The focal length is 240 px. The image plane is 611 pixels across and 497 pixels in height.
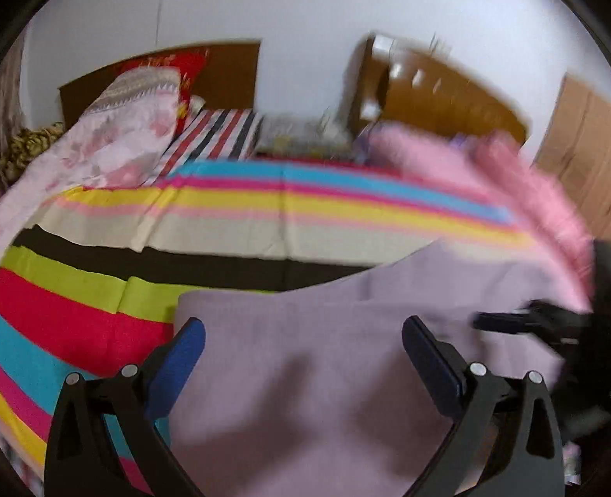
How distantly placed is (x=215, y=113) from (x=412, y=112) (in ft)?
3.842

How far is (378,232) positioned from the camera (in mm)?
321

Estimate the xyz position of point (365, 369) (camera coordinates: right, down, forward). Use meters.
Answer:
(0.045, 0.090, 0.160)

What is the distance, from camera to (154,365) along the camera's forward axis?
6.4 centimetres

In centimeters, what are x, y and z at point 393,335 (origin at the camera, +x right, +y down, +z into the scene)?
(7.4, 7.2, 18.3)

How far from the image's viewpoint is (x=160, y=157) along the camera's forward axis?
706mm

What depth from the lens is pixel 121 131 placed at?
2.201 ft

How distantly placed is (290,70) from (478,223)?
130.0 cm

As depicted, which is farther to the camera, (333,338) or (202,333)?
(333,338)

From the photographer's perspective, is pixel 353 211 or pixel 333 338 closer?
pixel 333 338

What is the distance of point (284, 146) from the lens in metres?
1.068

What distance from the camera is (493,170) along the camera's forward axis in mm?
918

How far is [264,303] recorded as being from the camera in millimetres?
187

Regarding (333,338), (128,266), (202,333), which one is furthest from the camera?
(128,266)

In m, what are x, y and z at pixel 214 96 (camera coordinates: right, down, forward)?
(-0.529, -0.891, 1.125)

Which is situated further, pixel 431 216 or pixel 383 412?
pixel 431 216

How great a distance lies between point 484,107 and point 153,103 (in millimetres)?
2060

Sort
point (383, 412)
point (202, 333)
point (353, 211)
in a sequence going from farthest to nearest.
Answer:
point (353, 211), point (383, 412), point (202, 333)

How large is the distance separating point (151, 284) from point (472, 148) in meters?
1.683

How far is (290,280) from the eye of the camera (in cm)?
24.2

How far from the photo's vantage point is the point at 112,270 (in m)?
0.200

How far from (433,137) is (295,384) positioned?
5.523ft

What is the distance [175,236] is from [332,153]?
1.018 meters
